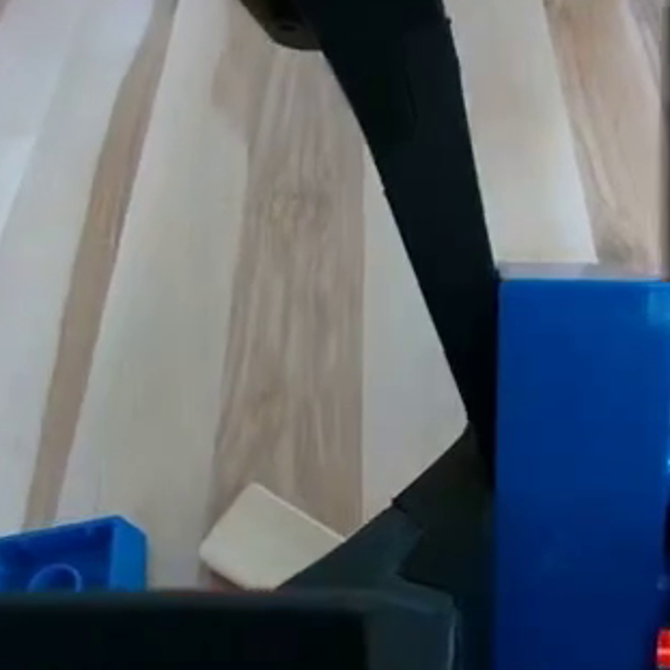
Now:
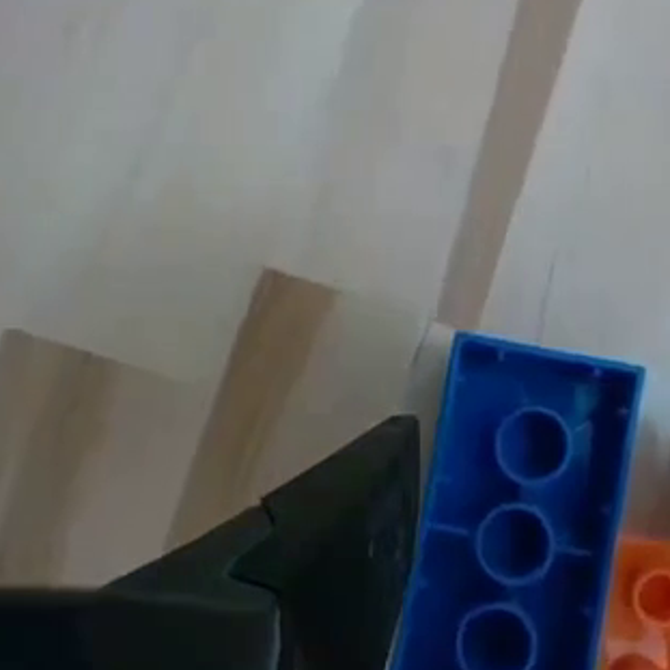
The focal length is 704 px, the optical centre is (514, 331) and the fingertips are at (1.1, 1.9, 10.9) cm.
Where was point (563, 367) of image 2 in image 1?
[70, 535]
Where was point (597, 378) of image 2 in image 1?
[97, 530]
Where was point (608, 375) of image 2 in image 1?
[98, 529]
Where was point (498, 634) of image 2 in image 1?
out of view
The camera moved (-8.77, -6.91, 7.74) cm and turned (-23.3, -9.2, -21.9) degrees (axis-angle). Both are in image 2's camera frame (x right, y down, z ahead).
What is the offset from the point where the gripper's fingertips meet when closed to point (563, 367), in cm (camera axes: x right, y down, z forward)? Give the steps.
Match in image 1: (70, 535)
Lens distortion: small
Without the rotation = (70, 535) rotated by (23.3, 9.2, 21.9) degrees = (222, 98)
Shift in x = 222 - 563 = -341 px
Pixels from centre = 222 - 514 = -292 px
Depth = (focal length · move right - pixels from centre · move ahead) / shift = (704 · (-8.77) - (-292) · 7.74) / (-341) = (-6174.08 - (-2260.08)) / (-341) = -3914 / (-341) = 11.5 cm
Right of the camera = (x - centre x) · depth / focal length = (563 - 514) · 11.5 / 704 = 0.8 cm
Down from the camera = (y - centre y) · depth / focal length = (367 - 331) · 11.5 / 704 = 0.6 cm
Offset = (right, down, depth) - fingertips = (0.8, 0.6, 11.5) - (1.1, 1.9, 10.9) = (-0.3, -1.3, 0.6) cm
Would the fingertips close on that exact spot? maybe
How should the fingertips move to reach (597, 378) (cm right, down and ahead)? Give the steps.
Match in image 1: (97, 530)
Lens distortion: small
Without the rotation = (97, 530) rotated by (23.3, 9.2, 21.9) degrees = (245, 102)
Shift in x = 245 - 597 = -352 px
Pixels from centre = 245 - 514 = -269 px
Depth = (focal length · move right - pixels from centre · move ahead) / shift = (704 · (-8.77) - (-269) · 7.74) / (-352) = (-6174.08 - (-2082.06)) / (-352) = -4092.02 / (-352) = 11.6 cm
Right of the camera = (x - centre x) · depth / focal length = (597 - 514) · 11.6 / 704 = 1.4 cm
Down from the camera = (y - centre y) · depth / focal length = (378 - 331) · 11.6 / 704 = 0.8 cm
Offset = (right, down, depth) - fingertips = (1.4, 0.8, 11.6) - (1.1, 1.9, 10.9) = (0.3, -1.1, 0.7) cm
Would the fingertips close on that exact spot? maybe
